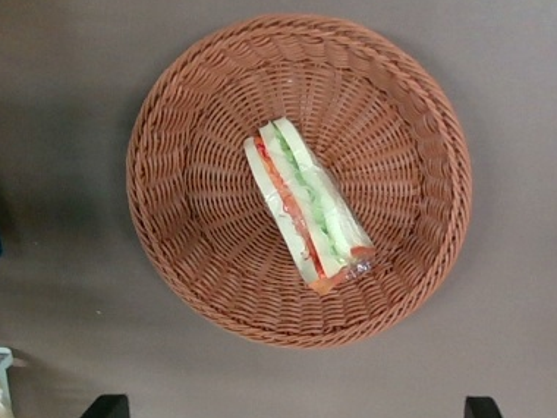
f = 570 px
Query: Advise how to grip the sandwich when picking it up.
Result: Grip it gently across its narrow width so the soft bread and filling aren't crushed.
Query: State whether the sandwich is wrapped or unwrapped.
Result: Wrapped in clear plastic
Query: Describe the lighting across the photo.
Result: The lighting is soft and somewhat dim, with darker shading toward the left side.
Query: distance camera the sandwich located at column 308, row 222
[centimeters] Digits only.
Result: 43.8
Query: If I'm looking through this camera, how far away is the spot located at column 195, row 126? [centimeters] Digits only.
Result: 52.1
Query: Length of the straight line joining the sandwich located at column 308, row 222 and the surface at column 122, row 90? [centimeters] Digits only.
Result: 22.4
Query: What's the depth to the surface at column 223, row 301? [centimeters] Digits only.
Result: 54.0
